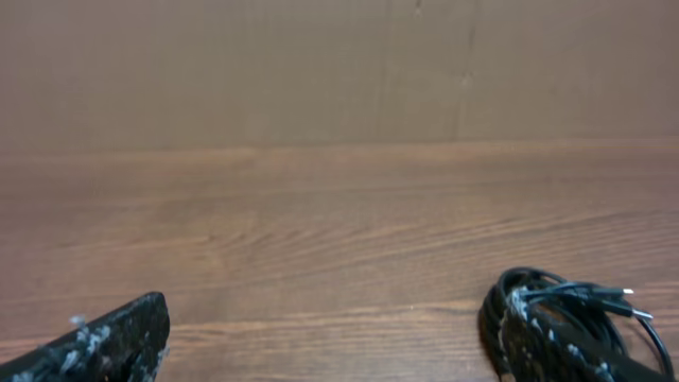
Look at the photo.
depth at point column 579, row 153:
61.1 cm.
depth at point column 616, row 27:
58.9 cm.
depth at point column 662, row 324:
29.6 cm.
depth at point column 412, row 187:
49.6 cm.
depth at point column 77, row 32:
49.7 cm.
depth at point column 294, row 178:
51.3 cm.
